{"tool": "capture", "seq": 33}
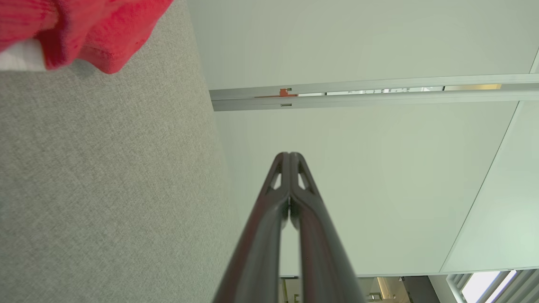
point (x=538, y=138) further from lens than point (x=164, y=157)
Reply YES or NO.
YES
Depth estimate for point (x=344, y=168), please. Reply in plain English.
81.5 centimetres from the camera.
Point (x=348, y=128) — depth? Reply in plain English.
73.8 centimetres from the camera.
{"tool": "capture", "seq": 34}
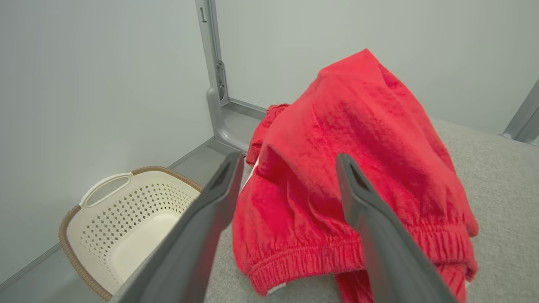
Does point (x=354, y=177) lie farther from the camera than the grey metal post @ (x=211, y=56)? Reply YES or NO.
NO
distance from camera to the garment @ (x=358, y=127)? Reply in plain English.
Roughly 13.3 centimetres.
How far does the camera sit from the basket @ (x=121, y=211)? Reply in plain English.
Estimated at 56.3 centimetres.
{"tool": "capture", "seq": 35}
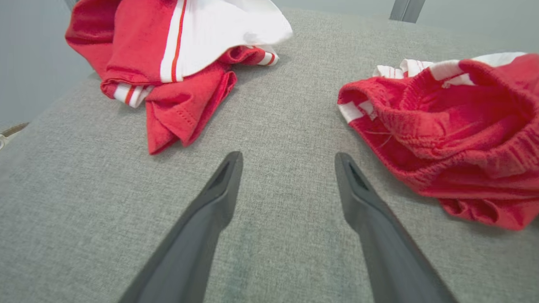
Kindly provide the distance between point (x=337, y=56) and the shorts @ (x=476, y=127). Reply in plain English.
Around 16.1 centimetres, point to point.
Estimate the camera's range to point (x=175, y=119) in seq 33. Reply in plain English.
28.3 centimetres from the camera.
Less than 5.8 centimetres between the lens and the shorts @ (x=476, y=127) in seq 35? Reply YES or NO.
NO
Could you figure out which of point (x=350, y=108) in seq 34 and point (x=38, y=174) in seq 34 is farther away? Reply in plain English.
That's point (x=38, y=174) in seq 34.
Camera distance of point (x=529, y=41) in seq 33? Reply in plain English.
54.9 centimetres.
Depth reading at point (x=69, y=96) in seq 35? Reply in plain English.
That's 22.2 centimetres.
